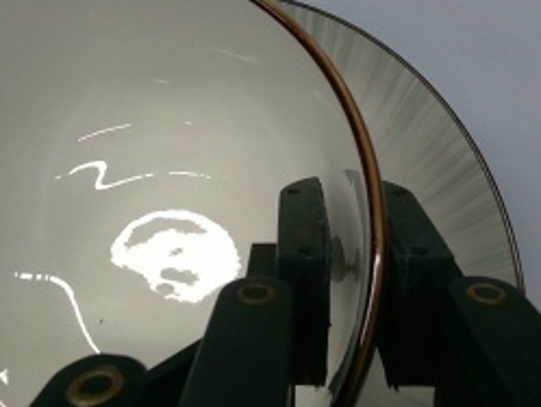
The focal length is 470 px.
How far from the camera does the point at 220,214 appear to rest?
0.438 feet

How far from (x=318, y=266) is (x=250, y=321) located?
0.052 feet

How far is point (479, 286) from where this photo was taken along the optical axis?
0.217 feet

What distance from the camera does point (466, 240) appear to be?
11.5cm

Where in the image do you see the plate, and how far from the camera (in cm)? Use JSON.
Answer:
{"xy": [450, 168], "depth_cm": 11.5}

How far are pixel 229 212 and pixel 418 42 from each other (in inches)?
3.29

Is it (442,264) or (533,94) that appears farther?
(533,94)

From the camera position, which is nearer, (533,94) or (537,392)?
(537,392)

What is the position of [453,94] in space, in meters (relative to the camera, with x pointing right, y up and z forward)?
(0.057, 0.034, 0.143)

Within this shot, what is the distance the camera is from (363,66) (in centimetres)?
12.7

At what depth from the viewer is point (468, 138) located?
4.34 inches

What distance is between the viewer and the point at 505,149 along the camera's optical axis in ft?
0.443

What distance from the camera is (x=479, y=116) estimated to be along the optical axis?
0.139 metres

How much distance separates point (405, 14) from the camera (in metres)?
0.154

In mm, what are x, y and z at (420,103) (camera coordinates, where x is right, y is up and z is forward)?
(38, 25, 117)

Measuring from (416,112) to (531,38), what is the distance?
0.191 feet

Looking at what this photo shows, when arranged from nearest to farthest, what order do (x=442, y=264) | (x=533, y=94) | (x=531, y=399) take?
(x=531, y=399) < (x=442, y=264) < (x=533, y=94)

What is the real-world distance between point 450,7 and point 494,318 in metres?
0.126
